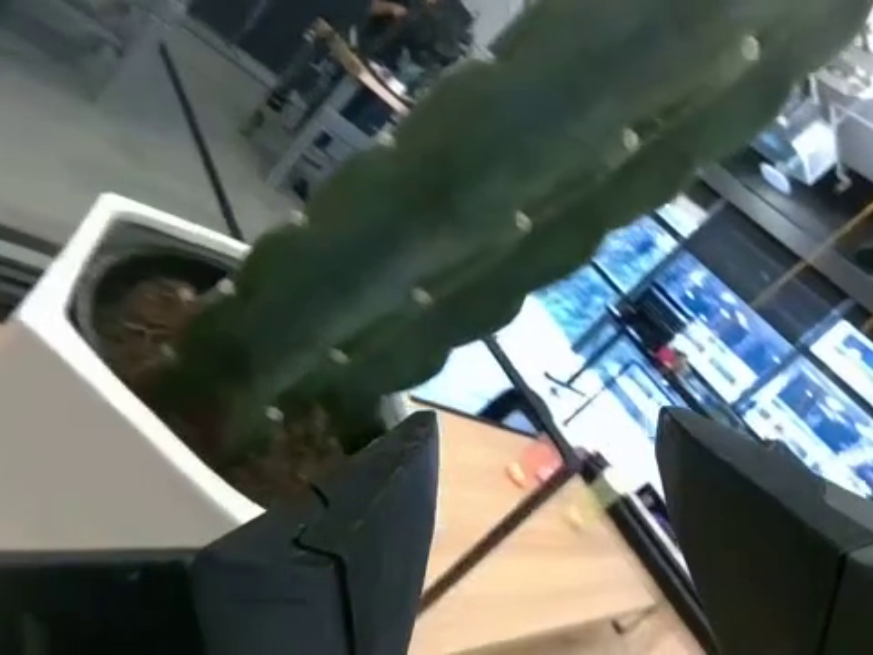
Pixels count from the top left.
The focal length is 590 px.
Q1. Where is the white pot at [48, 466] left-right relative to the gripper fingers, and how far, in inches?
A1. 4.3 in left

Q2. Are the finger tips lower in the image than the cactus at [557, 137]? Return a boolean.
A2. true

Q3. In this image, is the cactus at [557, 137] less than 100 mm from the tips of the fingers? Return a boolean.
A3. true

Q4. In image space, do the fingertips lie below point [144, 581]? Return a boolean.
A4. false

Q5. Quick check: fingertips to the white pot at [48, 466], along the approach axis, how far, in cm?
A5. approximately 1.4 cm

